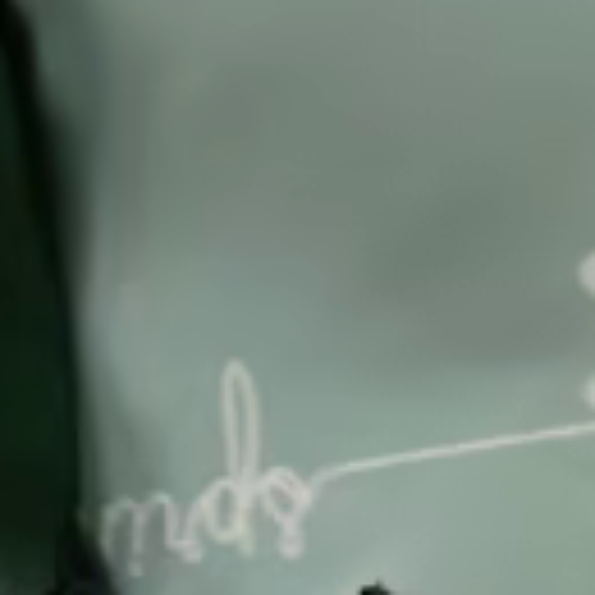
1. Please compare the surface at x=519, y=139 and the surface at x=135, y=322 and say which is nearer to the camera.
the surface at x=519, y=139
